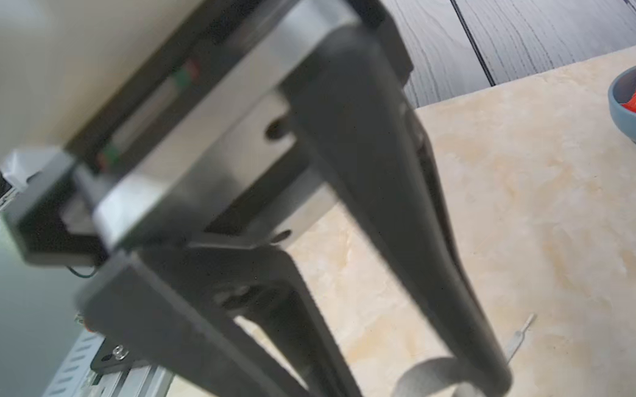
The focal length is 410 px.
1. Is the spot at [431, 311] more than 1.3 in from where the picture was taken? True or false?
True.
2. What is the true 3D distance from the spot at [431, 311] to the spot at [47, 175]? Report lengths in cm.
~8.4 cm.
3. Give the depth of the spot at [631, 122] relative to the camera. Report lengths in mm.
~319 mm.
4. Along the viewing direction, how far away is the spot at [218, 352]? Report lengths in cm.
~8.8 cm.
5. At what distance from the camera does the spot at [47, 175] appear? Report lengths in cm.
~10.0 cm.
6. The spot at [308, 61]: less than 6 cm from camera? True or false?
False.
